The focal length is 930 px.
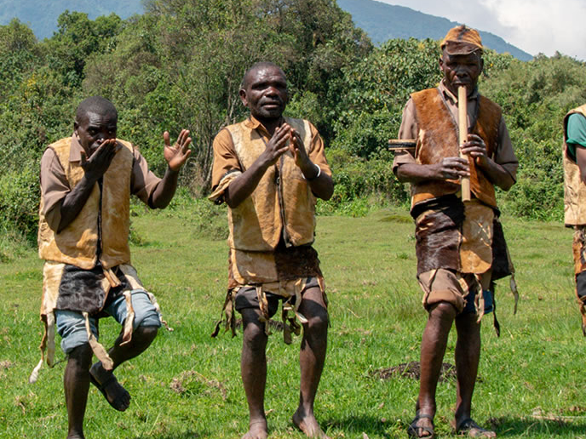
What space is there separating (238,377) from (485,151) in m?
2.84

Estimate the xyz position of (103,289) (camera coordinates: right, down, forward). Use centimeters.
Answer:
(-104, 39, 514)

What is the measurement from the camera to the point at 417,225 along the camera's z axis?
537cm

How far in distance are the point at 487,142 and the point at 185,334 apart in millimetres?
4174

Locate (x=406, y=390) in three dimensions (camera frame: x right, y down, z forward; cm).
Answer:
(79, 119, 644)

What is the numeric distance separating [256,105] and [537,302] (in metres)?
6.79

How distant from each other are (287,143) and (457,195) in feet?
3.53

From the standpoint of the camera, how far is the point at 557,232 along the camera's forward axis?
20.8m

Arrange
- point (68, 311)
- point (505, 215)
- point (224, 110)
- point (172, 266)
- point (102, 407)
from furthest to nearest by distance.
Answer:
point (224, 110), point (505, 215), point (172, 266), point (102, 407), point (68, 311)

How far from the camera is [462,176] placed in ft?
16.5

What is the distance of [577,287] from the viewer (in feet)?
17.5

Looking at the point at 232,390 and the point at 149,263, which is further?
the point at 149,263

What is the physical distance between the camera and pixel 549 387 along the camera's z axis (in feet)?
21.6

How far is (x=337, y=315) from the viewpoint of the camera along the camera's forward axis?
9933mm

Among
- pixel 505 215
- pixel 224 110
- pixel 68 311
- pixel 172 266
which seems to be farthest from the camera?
pixel 224 110

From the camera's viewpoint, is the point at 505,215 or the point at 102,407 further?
the point at 505,215

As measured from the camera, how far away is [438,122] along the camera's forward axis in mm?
5352

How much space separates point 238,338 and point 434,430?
351cm

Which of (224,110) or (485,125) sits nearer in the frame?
(485,125)

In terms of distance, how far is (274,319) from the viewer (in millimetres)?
9170

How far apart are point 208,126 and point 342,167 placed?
613 centimetres

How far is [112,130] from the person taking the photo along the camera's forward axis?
5.13 metres

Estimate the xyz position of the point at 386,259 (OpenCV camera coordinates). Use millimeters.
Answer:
(1632, 708, 16225)
